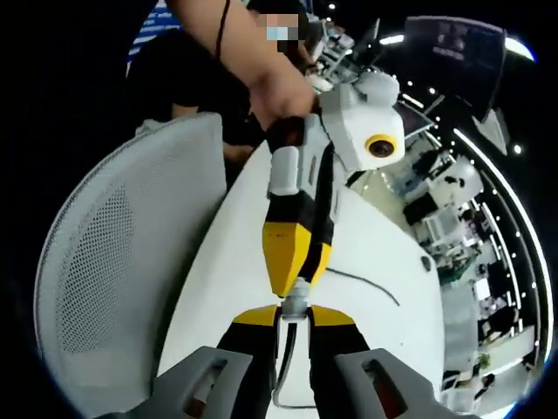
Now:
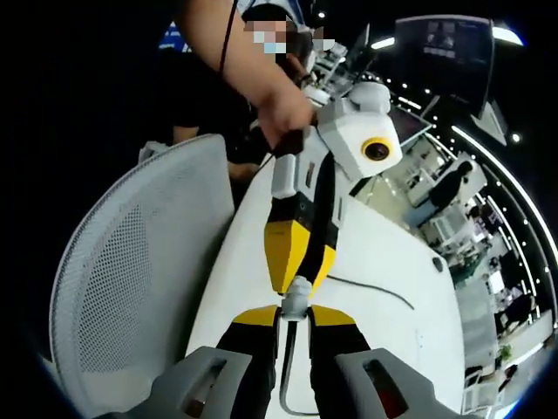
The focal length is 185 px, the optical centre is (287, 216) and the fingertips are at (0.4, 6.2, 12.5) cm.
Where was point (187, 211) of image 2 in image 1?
[176, 189]
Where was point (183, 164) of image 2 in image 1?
[176, 141]
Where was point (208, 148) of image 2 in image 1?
[204, 127]
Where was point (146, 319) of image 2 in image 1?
[128, 299]
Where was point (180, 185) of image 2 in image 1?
[171, 163]
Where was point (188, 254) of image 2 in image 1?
[174, 234]
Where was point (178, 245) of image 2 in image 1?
[165, 224]
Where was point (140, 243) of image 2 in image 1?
[126, 222]
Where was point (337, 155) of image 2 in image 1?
[338, 147]
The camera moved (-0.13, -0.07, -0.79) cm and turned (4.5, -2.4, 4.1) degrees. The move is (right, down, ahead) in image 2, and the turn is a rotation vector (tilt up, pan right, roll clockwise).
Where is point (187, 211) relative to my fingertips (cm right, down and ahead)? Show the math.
Match in image 1: (176, 189)
Lens distortion: too large to triangulate
Depth by eye: about 24.2 cm
Right of the camera: about -14.6 cm
Down from the camera: about -0.7 cm
Offset = (right, down, depth) - fingertips = (-14.6, -0.7, 24.2) - (0.4, 6.2, 12.5) = (-15.0, -6.9, 11.7) cm
Between the fingers? no
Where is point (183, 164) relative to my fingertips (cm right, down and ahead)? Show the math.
Match in image 1: (176, 141)
Lens distortion: too large to triangulate
Depth by eye: about 20.7 cm
Right of the camera: about -13.5 cm
Down from the camera: about -6.7 cm
Offset = (right, down, depth) - fingertips = (-13.5, -6.7, 20.7) - (0.4, 6.2, 12.5) = (-13.9, -12.9, 8.2) cm
Between the fingers? no
